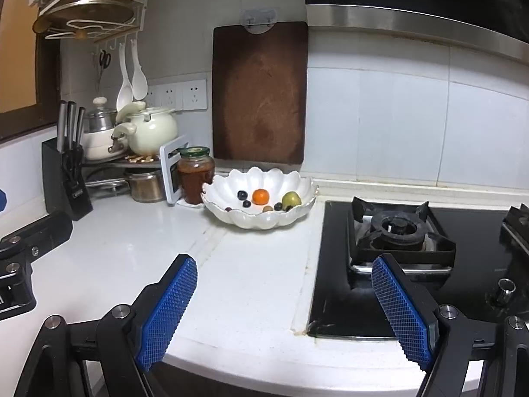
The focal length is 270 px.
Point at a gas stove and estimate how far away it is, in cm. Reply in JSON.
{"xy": [492, 264], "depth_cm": 40.5}
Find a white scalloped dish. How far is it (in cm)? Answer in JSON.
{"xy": [219, 195], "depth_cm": 68.1}
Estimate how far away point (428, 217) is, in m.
0.54
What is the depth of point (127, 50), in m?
0.64
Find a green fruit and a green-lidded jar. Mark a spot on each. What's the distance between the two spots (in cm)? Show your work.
Green fruit: at (293, 197), depth ~ 63.4 cm
Green-lidded jar: at (195, 166), depth ~ 66.0 cm
Gap across the image ~ 26.3 cm
Depth gap = 66.0 - 63.4 = 2.6 cm
Total distance = sqrt(gap across the image**2 + depth gap**2) = sqrt(26.3**2 + 2.6**2) = 26.4 cm
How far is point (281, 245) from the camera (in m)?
0.53
